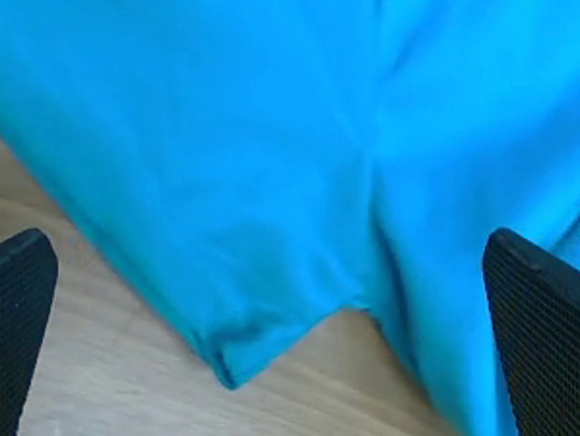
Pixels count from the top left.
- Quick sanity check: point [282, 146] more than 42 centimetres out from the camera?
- Nope.
